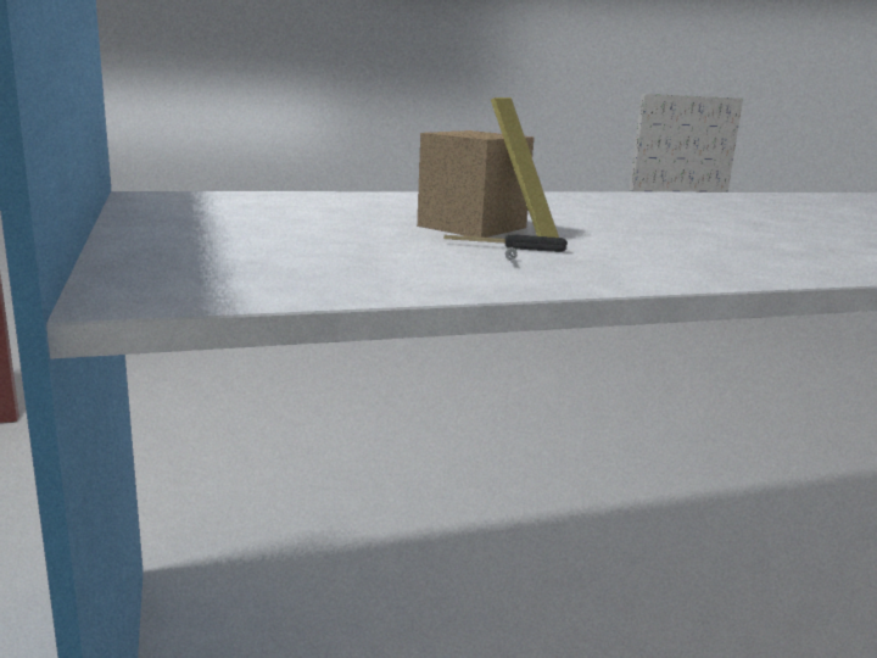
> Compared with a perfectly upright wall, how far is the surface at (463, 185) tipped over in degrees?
0 degrees.
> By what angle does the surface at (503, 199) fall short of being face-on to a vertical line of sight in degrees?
90 degrees.
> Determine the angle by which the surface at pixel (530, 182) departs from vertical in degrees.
27 degrees.
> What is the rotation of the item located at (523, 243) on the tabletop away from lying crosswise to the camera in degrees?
6 degrees.
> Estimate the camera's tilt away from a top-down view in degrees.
72 degrees.
